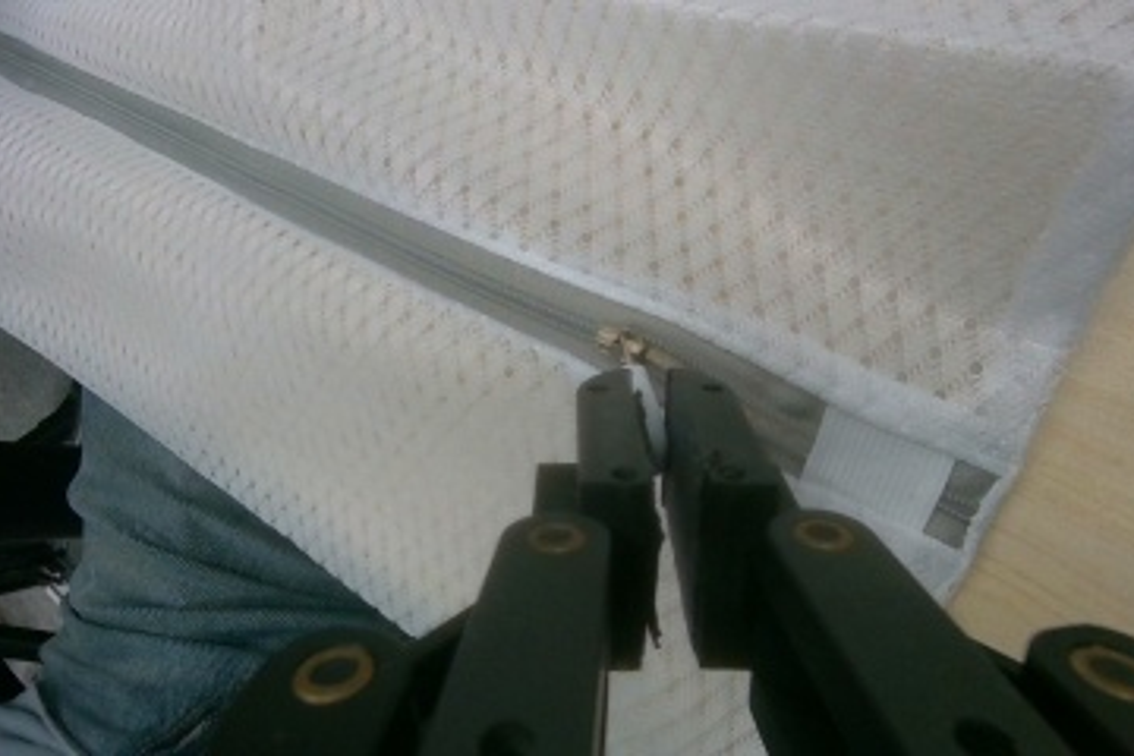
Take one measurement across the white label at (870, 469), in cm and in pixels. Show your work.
Actual span ≈ 2.7 cm
Edges: (814, 448), (940, 496)
Apparent span = √((940 − 814)² + (496 − 448)²) = 135 px
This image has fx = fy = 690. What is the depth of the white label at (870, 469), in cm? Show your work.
Distance = focal length × actual span ÷ apparent span = 690 × 2.7 ÷ 135 = 13.8 cm
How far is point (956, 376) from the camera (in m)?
0.128
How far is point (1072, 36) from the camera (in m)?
0.120
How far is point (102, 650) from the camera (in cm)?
28.8
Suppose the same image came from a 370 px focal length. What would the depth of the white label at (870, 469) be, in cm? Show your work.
Distance = focal length × actual span ÷ apparent span = 370 × 2.7 ÷ 135 = 7.4 cm
